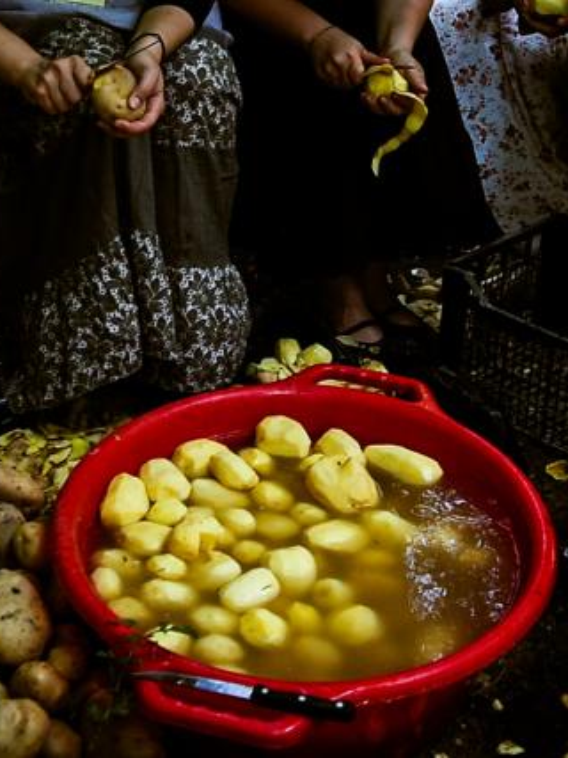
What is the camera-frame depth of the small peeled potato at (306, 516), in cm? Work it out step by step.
Opposite edges: (289, 515), (328, 515)
Physical span across the view ≈ 7.0 cm
Apparent span = 328 − 289 = 39 px
Focal length ≈ 1090 px
Distance = focal length × physical span ÷ apparent span = 1090 × 7.0 ÷ 39 = 195.6 cm
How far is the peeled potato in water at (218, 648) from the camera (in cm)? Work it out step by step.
Opposite edges: (193, 644), (244, 657)
Physical span across the view ≈ 8.0 cm
Apparent span = √((244 − 193)² + (657 − 644)²) = 53 px
Distance = focal length × physical span ÷ apparent span = 1090 × 8.0 ÷ 53 = 164.5 cm
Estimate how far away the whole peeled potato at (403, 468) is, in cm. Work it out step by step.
Opposite edges: (363, 450), (441, 480)
Physical span across the view ≈ 15.5 cm
Apparent span = √((441 − 363)² + (480 − 450)²) = 84 px
Distance = focal length × physical span ÷ apparent span = 1090 × 15.5 ÷ 84 = 201.1 cm
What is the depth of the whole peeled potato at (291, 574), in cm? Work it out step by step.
Opposite edges: (266, 566), (317, 567)
Physical span across the view ≈ 8.5 cm
Apparent span = √((317 − 266)² + (567 − 566)²) = 51 px
Distance = focal length × physical span ÷ apparent span = 1090 × 8.5 ÷ 51 = 181.7 cm
